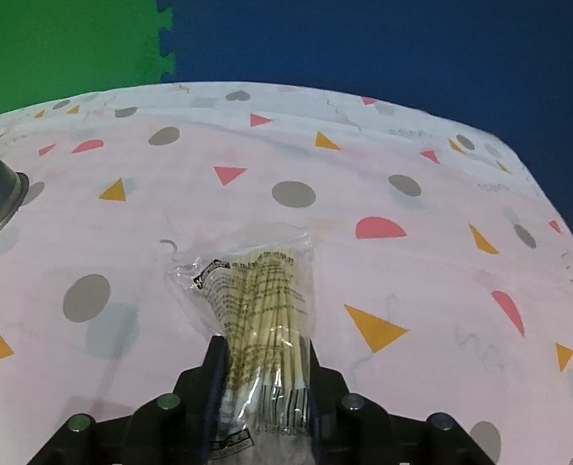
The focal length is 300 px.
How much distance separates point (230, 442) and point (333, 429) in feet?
0.102

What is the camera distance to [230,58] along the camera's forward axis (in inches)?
14.51

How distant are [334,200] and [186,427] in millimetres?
181

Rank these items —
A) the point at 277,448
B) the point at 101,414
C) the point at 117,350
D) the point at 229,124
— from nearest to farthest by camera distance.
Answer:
the point at 277,448
the point at 101,414
the point at 117,350
the point at 229,124

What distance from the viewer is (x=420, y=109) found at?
1.308ft

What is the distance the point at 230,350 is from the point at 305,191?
147 millimetres

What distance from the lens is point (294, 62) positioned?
37.0 cm

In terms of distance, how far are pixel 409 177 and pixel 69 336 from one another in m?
0.284

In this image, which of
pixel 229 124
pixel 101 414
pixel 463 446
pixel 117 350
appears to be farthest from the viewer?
pixel 229 124

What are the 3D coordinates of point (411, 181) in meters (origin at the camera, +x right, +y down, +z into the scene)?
(0.113, -0.047, 0.253)

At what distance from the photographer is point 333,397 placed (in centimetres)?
7.4

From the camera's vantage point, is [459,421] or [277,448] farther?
[459,421]

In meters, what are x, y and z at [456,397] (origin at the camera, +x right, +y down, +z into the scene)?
(0.091, 0.082, 0.120)

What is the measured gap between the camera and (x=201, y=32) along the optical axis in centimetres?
34.2

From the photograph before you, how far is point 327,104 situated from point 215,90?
0.144 meters

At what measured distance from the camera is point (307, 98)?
1.179 ft

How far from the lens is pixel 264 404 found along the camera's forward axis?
0.253ft

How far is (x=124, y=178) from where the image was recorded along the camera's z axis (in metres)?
0.214

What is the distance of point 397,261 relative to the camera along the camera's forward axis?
0.593ft

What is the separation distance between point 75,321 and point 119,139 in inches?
8.03

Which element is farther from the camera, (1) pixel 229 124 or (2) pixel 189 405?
(1) pixel 229 124

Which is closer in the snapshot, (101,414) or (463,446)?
(463,446)

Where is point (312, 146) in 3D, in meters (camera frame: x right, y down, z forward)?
(0.025, -0.080, 0.271)
